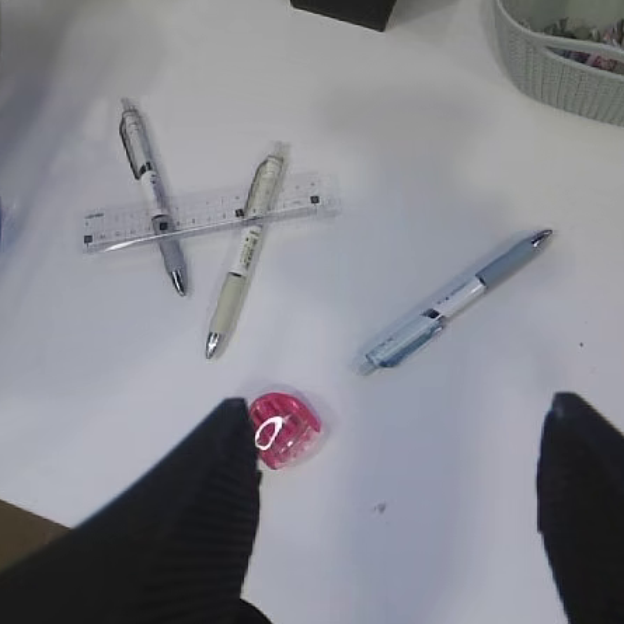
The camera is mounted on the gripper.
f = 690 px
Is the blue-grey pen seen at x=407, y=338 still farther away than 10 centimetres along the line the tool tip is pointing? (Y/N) Y.
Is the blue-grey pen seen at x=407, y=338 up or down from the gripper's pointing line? Down.
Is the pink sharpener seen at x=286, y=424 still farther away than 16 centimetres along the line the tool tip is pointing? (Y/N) Y.
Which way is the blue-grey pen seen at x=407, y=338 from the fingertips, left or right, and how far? Right: 1.3 centimetres.
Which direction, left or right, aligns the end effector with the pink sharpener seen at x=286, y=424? Left.
